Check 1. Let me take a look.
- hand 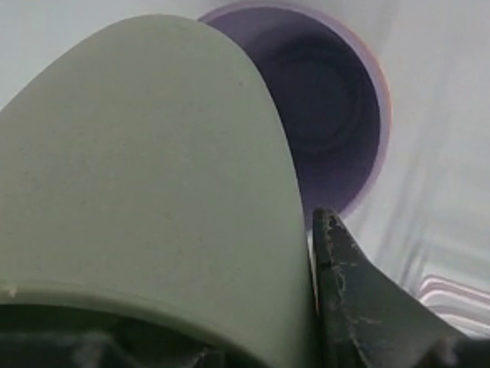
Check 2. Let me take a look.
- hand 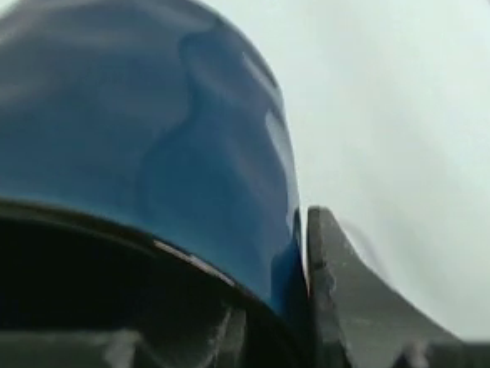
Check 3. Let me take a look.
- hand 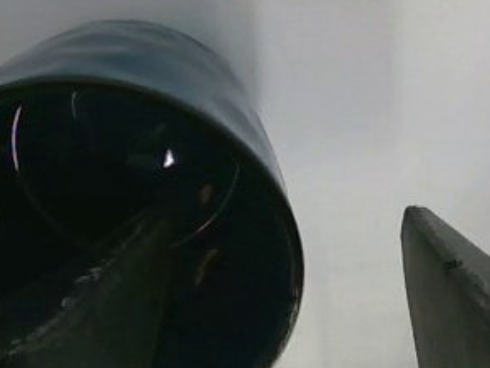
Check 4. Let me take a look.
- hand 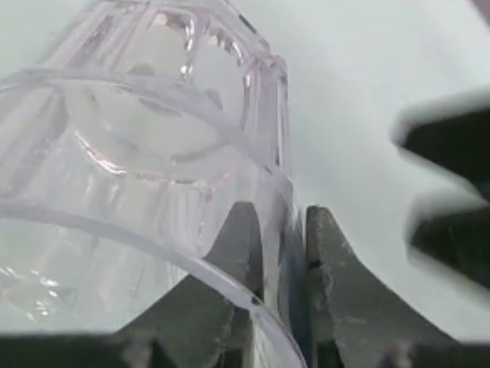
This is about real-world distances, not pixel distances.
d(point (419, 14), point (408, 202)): 18.2 cm.
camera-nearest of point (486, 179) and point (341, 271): Point (341, 271).
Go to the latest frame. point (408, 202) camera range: 52.5 cm.
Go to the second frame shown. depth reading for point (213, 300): 9.1 cm.
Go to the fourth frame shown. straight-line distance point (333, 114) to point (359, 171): 4.9 cm.
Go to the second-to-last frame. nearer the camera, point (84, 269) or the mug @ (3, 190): Point (84, 269).
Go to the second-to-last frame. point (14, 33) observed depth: 19.4 cm.
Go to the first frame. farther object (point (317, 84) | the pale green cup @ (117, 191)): Point (317, 84).
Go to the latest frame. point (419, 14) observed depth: 58.2 cm.
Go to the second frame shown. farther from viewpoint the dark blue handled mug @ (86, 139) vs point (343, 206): Point (343, 206).
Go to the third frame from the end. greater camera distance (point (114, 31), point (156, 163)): Point (114, 31).
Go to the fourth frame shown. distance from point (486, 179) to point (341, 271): 15.5 cm.
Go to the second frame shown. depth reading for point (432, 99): 60.9 cm.
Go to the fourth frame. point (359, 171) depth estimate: 51.1 cm.
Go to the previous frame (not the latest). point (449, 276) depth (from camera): 10.2 cm.
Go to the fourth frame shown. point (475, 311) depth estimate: 52.9 cm.
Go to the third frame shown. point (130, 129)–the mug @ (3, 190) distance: 3.9 cm.
